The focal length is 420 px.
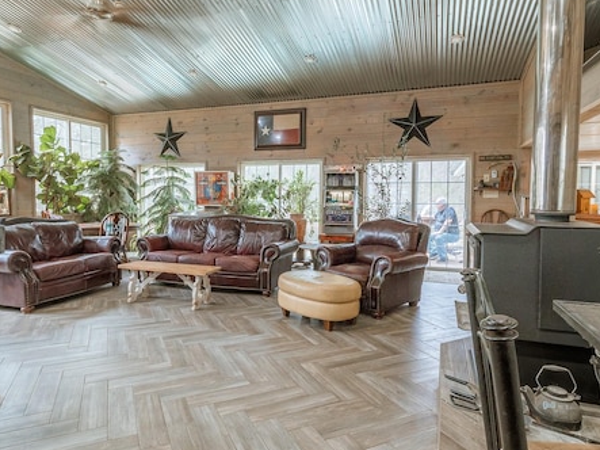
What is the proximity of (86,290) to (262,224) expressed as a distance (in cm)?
238

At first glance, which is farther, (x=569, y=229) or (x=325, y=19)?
(x=325, y=19)

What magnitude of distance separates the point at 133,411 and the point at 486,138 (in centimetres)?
627

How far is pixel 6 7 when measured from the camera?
18.0ft

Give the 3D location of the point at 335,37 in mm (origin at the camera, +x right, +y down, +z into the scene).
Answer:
(461, -2516, 5637)

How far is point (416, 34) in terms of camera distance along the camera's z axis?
545 cm

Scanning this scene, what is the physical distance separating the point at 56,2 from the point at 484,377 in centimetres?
652

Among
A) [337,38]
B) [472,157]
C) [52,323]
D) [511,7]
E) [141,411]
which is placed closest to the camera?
[141,411]

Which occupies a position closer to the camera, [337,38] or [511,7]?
[511,7]

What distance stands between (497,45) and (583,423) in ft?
16.1

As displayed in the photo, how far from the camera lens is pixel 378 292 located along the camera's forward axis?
13.7 feet

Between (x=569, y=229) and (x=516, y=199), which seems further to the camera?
(x=516, y=199)

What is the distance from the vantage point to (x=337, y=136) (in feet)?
24.4

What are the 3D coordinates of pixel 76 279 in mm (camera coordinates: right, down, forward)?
(-2627, 645, 4750)

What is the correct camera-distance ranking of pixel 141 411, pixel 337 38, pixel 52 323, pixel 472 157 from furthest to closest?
1. pixel 472 157
2. pixel 337 38
3. pixel 52 323
4. pixel 141 411

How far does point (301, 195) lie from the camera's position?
25.2ft

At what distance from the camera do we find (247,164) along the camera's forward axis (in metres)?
8.09

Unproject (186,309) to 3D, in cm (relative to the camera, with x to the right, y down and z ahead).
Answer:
(-122, 91, 439)

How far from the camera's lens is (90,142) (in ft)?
28.1

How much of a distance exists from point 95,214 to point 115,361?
18.4ft

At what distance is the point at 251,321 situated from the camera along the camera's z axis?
13.1 feet

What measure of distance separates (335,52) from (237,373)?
4.81 m

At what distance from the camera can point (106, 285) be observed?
214 inches
